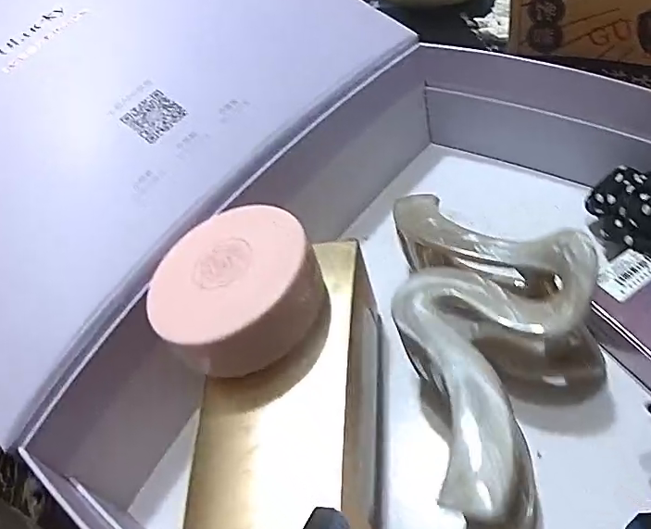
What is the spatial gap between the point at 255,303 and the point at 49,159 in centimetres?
10.4

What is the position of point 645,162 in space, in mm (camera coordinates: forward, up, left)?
(199, 46, -124)

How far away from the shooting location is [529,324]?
0.15 meters

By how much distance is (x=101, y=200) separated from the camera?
0.18m

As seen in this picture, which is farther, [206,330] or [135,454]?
[135,454]

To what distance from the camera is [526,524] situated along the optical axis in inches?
5.28

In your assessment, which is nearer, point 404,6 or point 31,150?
point 31,150

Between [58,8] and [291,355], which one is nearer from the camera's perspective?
[291,355]

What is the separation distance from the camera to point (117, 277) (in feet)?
0.56

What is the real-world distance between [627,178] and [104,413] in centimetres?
19.4

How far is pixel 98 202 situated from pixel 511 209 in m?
0.16

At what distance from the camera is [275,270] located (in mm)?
150

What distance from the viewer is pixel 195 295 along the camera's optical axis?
6.04 inches

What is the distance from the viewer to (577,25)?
20.7cm

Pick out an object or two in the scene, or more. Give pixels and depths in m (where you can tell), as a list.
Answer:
- gold box [271,459]: 0.137 m
- raised lid [21,117]
- pink round tin [234,293]: 0.149 m

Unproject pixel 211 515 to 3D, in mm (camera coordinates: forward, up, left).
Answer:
(131, -60, 31)

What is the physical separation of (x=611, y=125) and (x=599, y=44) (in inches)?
1.54

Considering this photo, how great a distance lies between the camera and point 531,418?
0.16 meters
